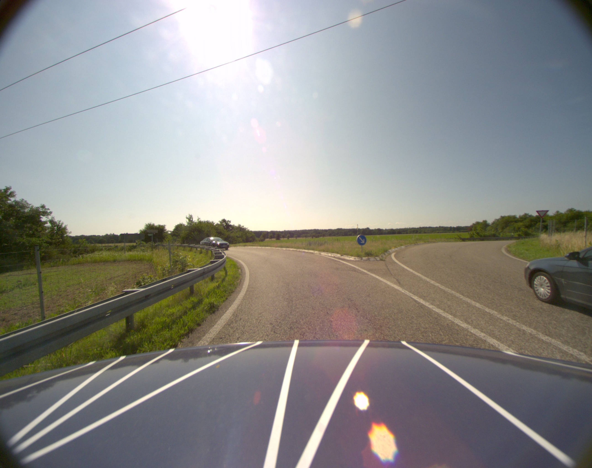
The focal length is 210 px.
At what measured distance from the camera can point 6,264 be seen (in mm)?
16684

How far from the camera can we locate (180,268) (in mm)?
11013

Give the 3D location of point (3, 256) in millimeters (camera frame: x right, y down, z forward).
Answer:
(-26383, 1770, 18701)

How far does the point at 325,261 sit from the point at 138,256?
19894 mm

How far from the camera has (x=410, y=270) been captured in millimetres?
8353

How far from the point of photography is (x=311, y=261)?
11.5 metres

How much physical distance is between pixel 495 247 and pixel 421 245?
204 inches

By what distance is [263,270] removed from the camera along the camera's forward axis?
9.66 meters

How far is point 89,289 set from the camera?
10.3 metres

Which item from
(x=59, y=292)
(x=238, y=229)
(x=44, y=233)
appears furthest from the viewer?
(x=238, y=229)

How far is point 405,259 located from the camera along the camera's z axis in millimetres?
11468

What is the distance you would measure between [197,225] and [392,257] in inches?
1962

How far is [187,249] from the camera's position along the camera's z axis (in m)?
21.4

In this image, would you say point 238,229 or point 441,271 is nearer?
point 441,271

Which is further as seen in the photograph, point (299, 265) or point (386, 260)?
point (386, 260)

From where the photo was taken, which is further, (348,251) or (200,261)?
(200,261)

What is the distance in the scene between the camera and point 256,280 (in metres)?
7.69

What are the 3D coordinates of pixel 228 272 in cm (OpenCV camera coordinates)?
(-291, 154, 887)

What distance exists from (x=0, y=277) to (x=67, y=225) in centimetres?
1232

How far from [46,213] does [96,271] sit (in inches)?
428

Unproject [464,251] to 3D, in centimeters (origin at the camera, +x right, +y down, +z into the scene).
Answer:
(1159, 107, 1440)

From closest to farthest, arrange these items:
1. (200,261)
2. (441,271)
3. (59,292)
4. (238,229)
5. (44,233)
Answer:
(441,271)
(59,292)
(200,261)
(44,233)
(238,229)

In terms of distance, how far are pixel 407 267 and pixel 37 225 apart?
1206 inches
